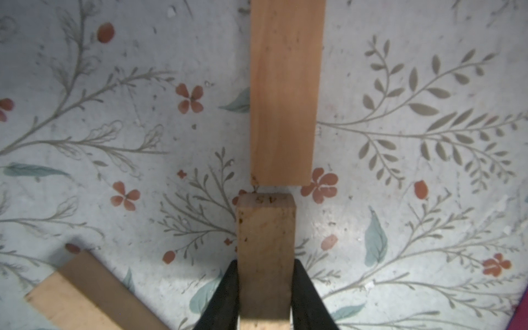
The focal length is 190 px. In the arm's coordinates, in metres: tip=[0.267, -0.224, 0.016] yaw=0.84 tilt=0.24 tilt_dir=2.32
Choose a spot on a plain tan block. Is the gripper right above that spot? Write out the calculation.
Plain tan block: pixel (265, 242)
Where the gripper would land: (264, 268)
Offset right in the image ≈ 0.000 m
Offset up in the image ≈ 0.023 m
Image right, in the arm's axes = (cos(yaw), sin(yaw)) = (cos(0.84), sin(0.84)) = (0.667, 0.745)
Image up, in the arm's axes = (-sin(yaw), cos(yaw)) = (-0.745, 0.667)
Move = offset right × image right + offset up × image up = 0.000 × (0.667, 0.745) + 0.023 × (-0.745, 0.667) = (-0.017, 0.015) m
Target = tip + move = (0.267, -0.224) + (-0.017, 0.015) = (0.250, -0.209) m
Length of the move = √((-0.017)² + 0.015²) = 0.023 m
Lined up (within 0.02 m)? 0.023 ≥ 0.02, so no
